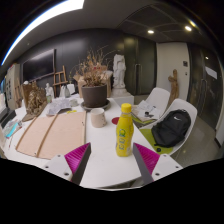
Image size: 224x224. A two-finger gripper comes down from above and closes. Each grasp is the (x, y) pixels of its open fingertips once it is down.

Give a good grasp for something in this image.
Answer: [[116, 113], [134, 116]]

